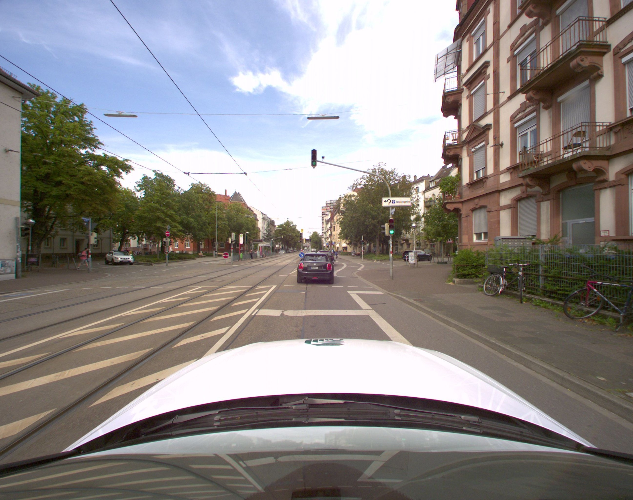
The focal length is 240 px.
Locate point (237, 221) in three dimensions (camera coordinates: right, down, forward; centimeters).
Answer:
(-1957, -686, 5933)

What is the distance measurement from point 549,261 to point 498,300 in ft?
5.01

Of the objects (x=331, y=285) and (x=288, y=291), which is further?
(x=331, y=285)

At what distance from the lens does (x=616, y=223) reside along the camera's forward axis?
7773 millimetres

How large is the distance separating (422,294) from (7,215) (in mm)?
20418

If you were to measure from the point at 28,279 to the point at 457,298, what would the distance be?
20187mm

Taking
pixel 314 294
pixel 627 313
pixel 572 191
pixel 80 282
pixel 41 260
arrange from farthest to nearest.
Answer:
pixel 41 260 > pixel 80 282 > pixel 572 191 > pixel 314 294 > pixel 627 313

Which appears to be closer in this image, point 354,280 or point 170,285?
point 170,285

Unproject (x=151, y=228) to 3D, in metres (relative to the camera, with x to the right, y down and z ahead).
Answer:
(-21.66, -2.74, 31.54)

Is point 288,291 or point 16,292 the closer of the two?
point 288,291

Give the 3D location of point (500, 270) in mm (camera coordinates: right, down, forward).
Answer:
(5412, 592, 6891)

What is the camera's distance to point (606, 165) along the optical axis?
798 centimetres

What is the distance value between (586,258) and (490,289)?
2797 millimetres

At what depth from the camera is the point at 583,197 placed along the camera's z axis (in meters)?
8.93

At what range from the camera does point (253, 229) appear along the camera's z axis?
73.1m

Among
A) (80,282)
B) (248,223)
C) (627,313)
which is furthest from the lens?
(248,223)

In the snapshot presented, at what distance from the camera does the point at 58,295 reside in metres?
8.33

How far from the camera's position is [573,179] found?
903cm

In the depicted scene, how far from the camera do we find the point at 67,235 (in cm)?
4015

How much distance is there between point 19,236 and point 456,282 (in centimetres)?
2216

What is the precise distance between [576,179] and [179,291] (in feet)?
51.8

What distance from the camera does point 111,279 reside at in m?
13.7

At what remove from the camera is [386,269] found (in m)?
18.6
